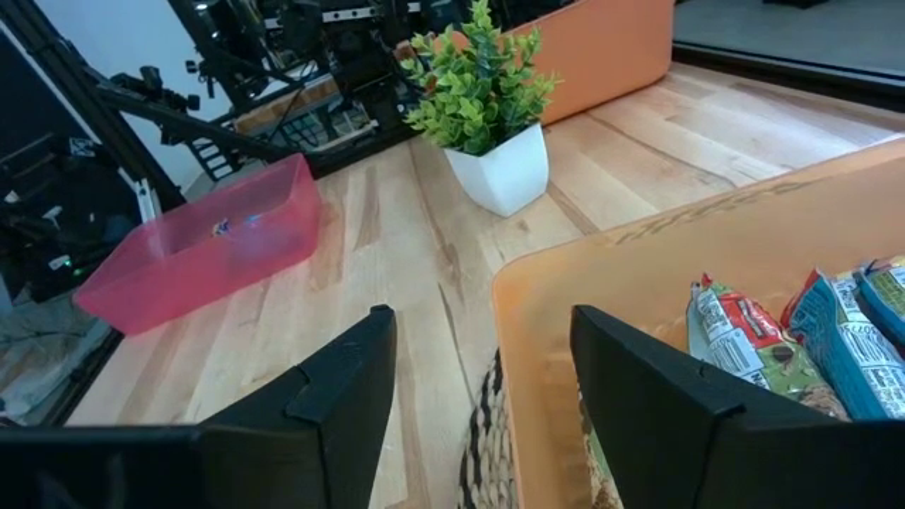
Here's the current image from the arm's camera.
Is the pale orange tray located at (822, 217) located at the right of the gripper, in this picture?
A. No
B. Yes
B. Yes
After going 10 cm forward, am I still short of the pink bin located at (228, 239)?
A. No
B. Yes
B. Yes
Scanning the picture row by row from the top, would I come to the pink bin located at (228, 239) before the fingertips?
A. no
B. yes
B. yes
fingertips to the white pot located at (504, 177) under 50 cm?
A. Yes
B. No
A. Yes
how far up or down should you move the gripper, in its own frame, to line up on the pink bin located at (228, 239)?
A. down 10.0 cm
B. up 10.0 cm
A. down 10.0 cm
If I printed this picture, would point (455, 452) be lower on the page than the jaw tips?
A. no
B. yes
B. yes
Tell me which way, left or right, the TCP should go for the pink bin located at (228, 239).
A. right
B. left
B. left
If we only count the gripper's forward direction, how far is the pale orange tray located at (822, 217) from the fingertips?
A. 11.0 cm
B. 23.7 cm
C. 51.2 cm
A. 11.0 cm
